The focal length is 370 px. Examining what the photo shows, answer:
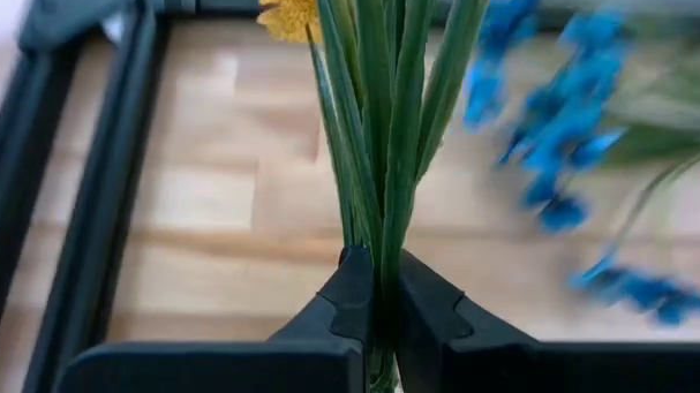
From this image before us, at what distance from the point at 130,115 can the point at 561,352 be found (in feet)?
0.794

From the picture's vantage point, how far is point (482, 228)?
0.220m

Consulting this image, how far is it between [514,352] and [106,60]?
29.6 centimetres

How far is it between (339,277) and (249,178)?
155 millimetres

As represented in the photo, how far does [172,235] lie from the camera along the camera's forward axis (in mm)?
211

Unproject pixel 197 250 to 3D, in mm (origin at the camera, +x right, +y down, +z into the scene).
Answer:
(-86, 31, 209)

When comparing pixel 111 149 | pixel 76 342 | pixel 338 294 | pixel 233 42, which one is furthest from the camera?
pixel 233 42

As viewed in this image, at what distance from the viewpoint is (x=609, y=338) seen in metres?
0.203

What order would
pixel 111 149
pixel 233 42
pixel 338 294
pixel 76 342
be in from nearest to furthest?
pixel 338 294 → pixel 76 342 → pixel 111 149 → pixel 233 42

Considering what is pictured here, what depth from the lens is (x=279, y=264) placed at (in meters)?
0.208

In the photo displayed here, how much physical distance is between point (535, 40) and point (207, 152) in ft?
0.781

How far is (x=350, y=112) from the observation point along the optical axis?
3.84 inches

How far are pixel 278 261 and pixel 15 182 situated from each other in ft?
0.504

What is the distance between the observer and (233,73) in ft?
0.813

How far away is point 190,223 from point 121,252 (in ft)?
0.130

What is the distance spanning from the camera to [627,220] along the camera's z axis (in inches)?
8.85

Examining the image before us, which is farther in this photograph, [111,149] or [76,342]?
[111,149]

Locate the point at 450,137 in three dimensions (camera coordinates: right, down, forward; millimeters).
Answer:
(64, -37, 238)

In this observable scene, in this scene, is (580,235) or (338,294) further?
(580,235)

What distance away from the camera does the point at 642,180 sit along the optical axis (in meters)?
0.234

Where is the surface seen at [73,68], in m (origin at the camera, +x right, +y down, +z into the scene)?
(-0.184, -0.085, 0.243)

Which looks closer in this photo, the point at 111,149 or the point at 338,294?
the point at 338,294

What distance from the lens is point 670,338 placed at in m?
0.204
